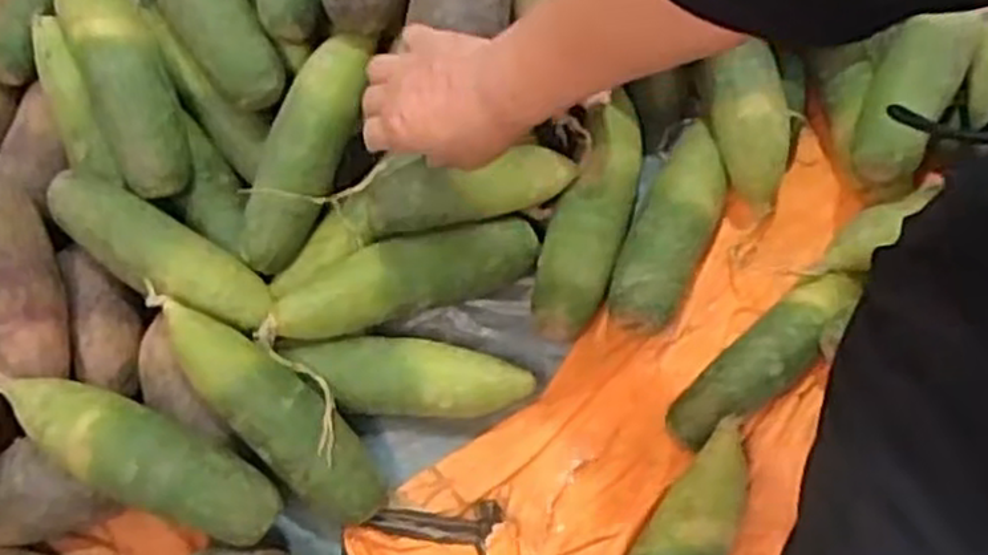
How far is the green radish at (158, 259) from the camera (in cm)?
70.2
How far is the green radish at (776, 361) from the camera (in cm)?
70.1
